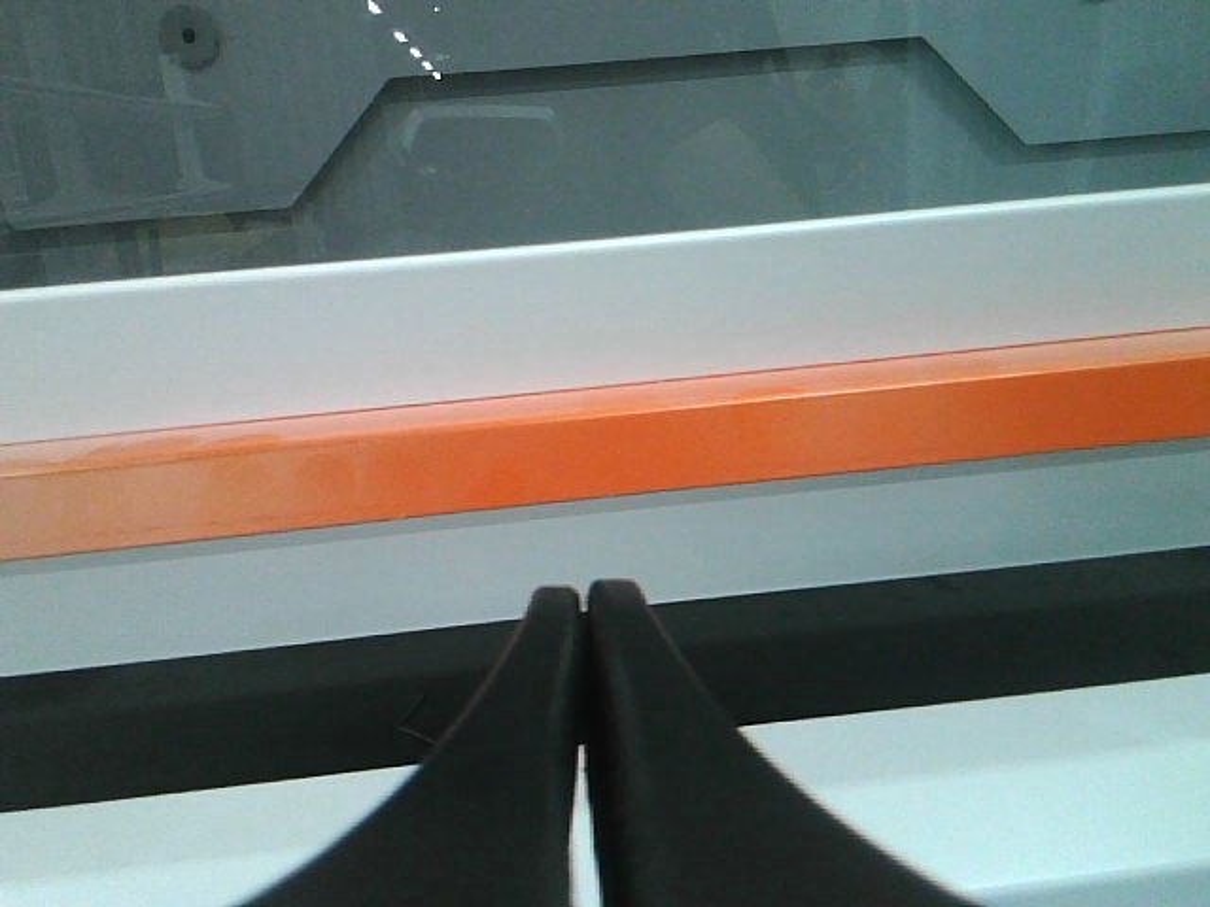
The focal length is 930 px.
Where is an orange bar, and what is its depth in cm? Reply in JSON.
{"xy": [605, 443], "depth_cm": 21.9}
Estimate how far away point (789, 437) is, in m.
0.220
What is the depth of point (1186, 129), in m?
0.962
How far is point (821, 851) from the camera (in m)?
0.063
